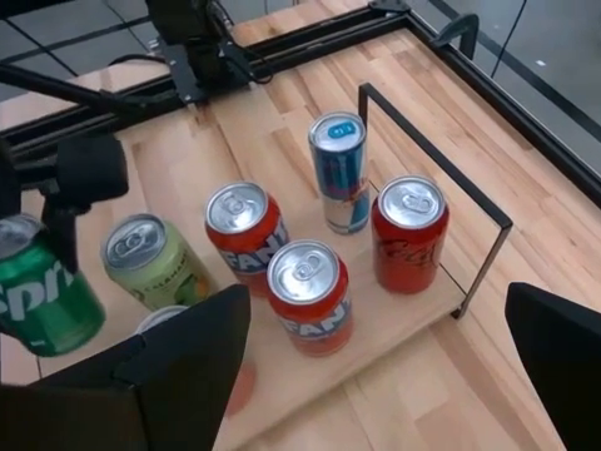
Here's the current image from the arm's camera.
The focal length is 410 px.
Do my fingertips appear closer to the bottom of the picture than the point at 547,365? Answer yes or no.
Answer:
No.
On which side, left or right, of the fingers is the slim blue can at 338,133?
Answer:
Left!
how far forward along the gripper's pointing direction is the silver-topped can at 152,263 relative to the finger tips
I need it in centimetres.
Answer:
Roughly 19.9cm.
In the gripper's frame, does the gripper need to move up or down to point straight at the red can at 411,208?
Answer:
You'd move down.
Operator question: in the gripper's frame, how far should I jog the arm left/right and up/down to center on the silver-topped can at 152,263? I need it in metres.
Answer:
Shift 0.167m to the left and 0.086m down.
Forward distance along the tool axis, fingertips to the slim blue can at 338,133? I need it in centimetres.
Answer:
28.0cm ahead.
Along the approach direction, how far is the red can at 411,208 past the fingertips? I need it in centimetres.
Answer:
Approximately 21.9cm.
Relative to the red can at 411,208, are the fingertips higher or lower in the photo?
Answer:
In the photo, the fingertips appear lower than the red can at 411,208.
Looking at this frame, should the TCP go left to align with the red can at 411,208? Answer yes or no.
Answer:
No.
